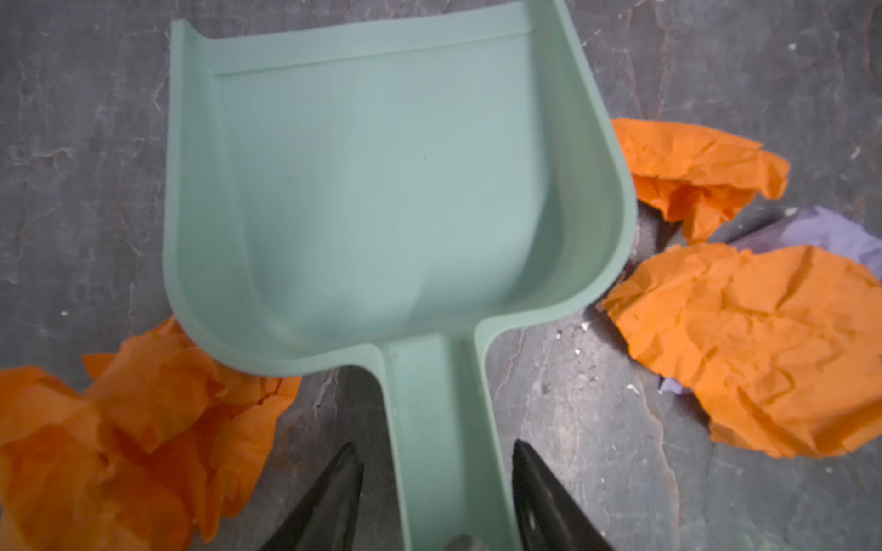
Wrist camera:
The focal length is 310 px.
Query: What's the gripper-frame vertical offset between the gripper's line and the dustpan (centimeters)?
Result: Jog 6 centimetres up.
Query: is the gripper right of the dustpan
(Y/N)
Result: Y
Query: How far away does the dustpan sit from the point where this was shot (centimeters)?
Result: I'd say 12 centimetres.
